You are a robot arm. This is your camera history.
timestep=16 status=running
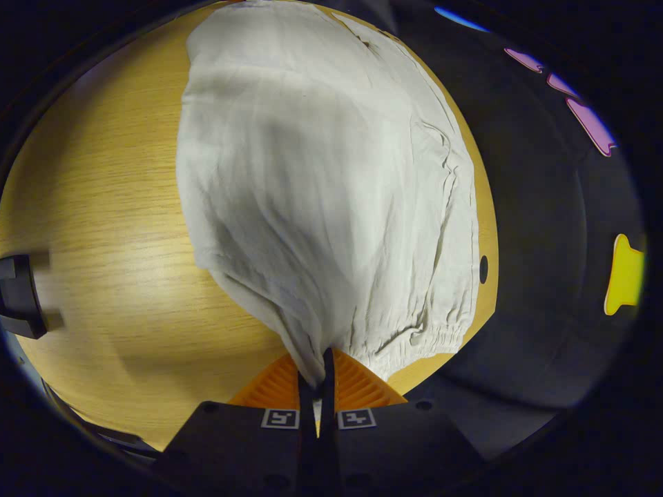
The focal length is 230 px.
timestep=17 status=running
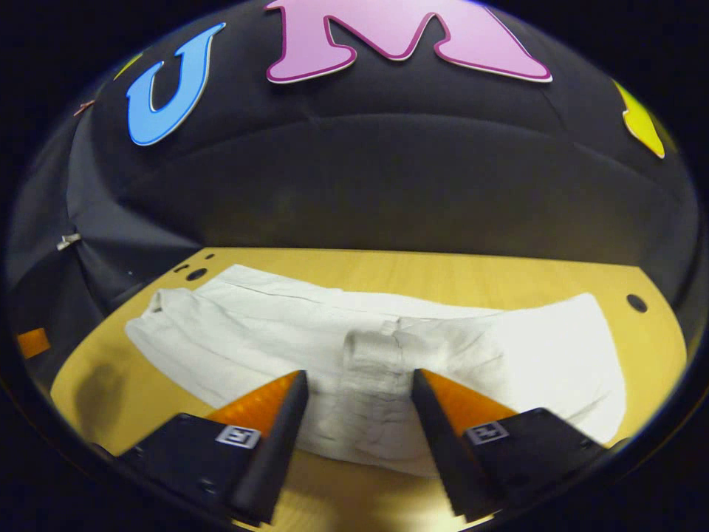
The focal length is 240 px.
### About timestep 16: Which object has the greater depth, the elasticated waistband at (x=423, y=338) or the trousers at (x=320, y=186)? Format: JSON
{"value": "elasticated waistband"}

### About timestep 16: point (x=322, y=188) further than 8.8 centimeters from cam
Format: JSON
{"value": true}

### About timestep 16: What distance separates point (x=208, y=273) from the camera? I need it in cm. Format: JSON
{"value_cm": 10.6}

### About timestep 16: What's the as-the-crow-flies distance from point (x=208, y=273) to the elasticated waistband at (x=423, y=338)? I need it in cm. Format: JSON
{"value_cm": 19.7}

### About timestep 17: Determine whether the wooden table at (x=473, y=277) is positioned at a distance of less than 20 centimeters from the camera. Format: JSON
{"value": false}

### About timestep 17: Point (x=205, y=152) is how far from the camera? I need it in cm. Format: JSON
{"value_cm": 32.5}

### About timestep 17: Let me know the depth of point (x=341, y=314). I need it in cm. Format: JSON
{"value_cm": 26.2}

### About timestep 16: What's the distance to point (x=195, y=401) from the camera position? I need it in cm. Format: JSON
{"value_cm": 9.0}

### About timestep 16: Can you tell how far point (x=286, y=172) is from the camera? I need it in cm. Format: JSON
{"value_cm": 12.4}

